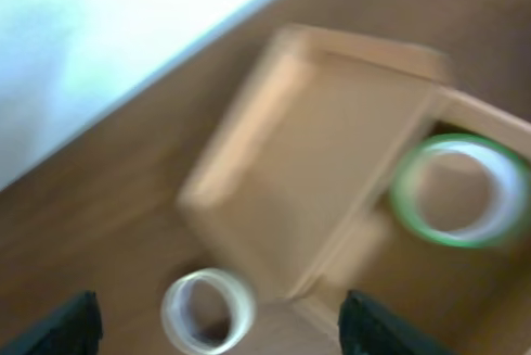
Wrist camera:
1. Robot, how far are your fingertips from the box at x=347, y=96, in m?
Roughly 0.264 meters
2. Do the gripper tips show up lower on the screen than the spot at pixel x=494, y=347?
No
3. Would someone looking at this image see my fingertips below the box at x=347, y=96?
Yes
